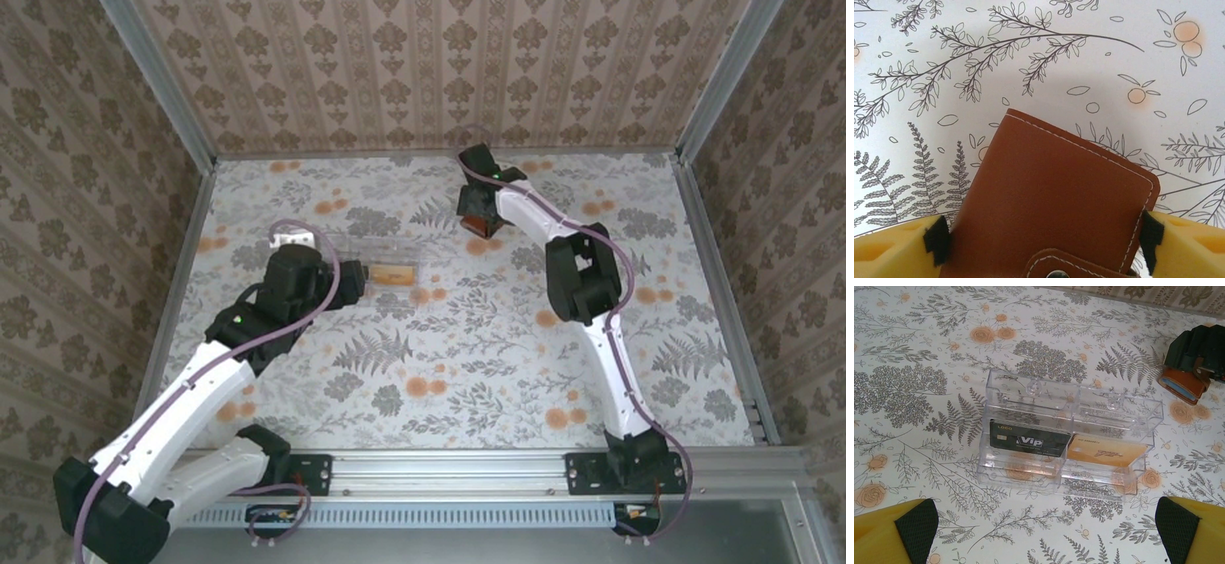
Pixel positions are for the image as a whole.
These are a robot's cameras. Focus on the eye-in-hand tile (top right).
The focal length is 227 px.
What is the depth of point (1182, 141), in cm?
10.7
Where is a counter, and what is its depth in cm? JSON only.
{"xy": [1028, 46], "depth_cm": 11.5}
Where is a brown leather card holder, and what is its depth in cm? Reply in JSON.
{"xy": [1056, 191], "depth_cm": 8.8}
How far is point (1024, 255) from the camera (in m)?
0.086
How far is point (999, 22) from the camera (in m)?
0.117
